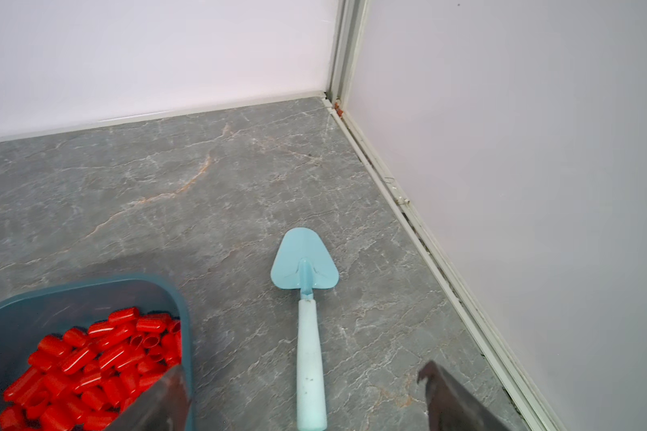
- the trowel near (306, 328) distance along gripper axis (m): 0.13
